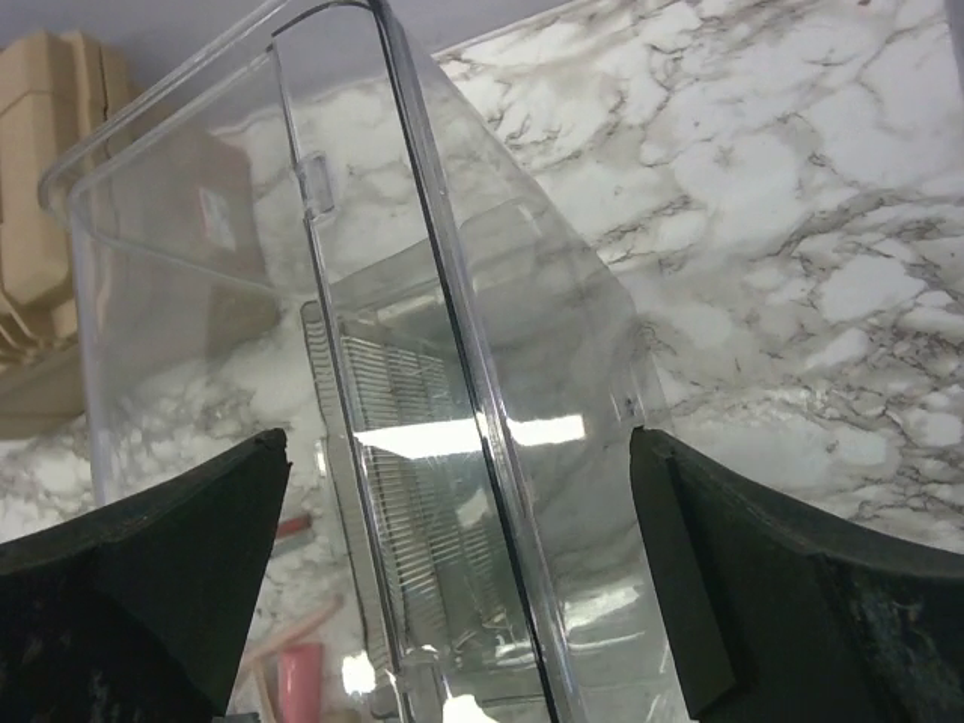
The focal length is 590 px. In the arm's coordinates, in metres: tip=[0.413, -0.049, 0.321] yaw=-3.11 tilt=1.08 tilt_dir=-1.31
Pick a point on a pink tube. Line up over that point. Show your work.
Pink tube: pixel (298, 661)
Spot straight below the gripper: (650, 453)
Gap right in the image ≈ -0.297 m
Gap up in the image ≈ -0.170 m
Image right, in the arm's axes = (cos(yaw), sin(yaw)) = (cos(-3.11), sin(-3.11)) = (-1.000, -0.032)
Image up, in the arm's axes = (-sin(yaw), cos(yaw)) = (0.032, -1.000)
Move = gap right × image right + gap up × image up = -0.297 × (-1.000, -0.032) + (-0.170) × (0.032, -1.000) = (0.292, 0.180) m
New position = tip + move = (0.413, -0.049) + (0.292, 0.180) = (0.705, 0.131) m
Length of the move = √(0.292² + 0.180²) = 0.343 m
Lined up to begin with (within 0.02 m)? 0.343 ≥ 0.02, so no
